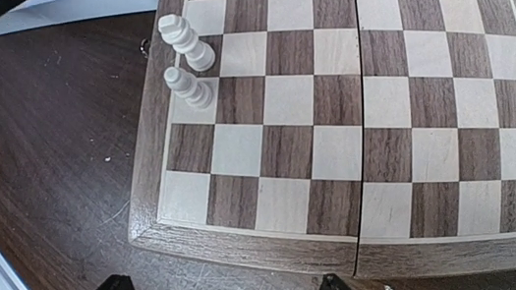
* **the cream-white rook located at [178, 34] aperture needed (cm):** 1.6
